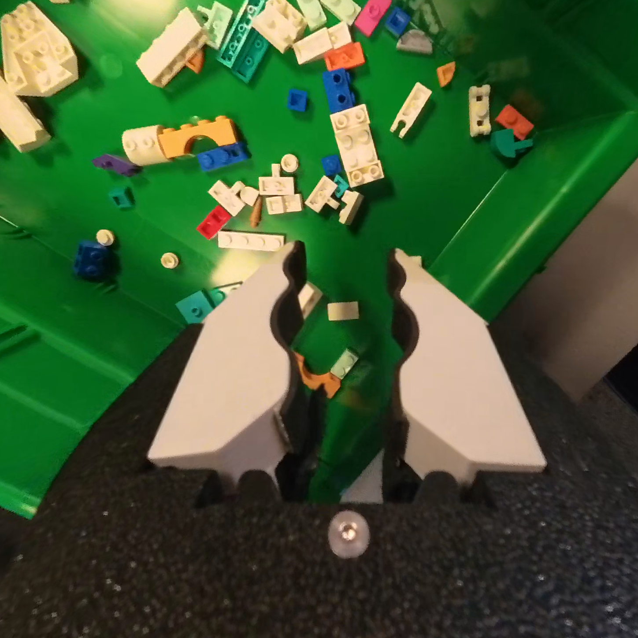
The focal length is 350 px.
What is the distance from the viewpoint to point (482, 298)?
131 mm

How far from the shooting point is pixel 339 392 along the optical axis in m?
0.201

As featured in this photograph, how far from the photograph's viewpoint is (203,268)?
0.601 ft

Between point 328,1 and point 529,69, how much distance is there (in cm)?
8.3

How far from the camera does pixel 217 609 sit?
0.047 m

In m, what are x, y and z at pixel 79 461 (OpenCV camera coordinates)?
(-0.041, 0.024, 0.068)

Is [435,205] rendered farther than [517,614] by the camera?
Yes

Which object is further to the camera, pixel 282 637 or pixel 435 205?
pixel 435 205

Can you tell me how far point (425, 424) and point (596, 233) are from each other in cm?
17.0

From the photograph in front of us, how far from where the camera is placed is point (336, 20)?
139 millimetres

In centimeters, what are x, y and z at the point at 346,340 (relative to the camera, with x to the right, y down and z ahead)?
(1.5, 1.1, 19.2)

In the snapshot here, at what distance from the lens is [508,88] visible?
0.134 meters

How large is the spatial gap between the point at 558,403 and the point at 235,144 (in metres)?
0.153

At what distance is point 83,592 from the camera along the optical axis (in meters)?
0.052

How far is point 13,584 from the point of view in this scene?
54mm

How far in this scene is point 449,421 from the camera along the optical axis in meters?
0.070

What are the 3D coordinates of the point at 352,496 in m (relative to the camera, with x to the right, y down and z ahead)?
(0.022, 0.110, 0.233)

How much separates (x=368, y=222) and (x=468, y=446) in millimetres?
125

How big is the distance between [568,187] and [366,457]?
0.449ft

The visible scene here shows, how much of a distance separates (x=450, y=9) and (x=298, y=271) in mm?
111
